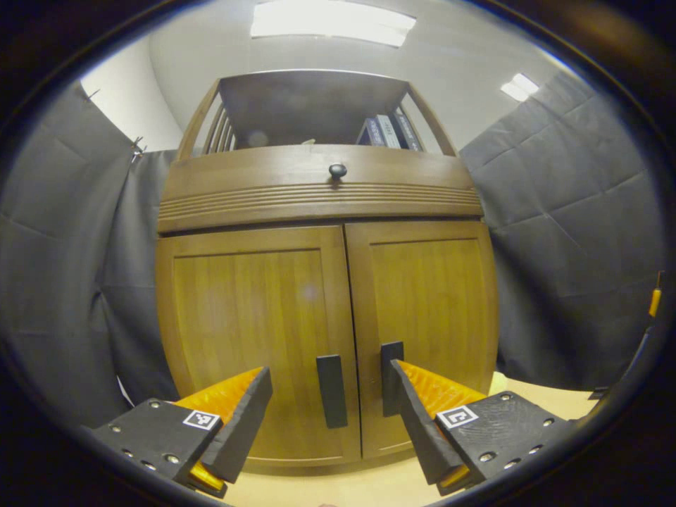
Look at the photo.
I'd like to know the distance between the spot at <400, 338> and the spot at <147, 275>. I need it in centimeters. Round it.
96 cm.
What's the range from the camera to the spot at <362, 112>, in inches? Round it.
27 in.
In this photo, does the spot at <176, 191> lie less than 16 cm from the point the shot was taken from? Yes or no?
No.
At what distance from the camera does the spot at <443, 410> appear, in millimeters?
74 mm.
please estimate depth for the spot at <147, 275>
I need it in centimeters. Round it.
68 cm.
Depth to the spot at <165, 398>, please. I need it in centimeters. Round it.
55 cm.
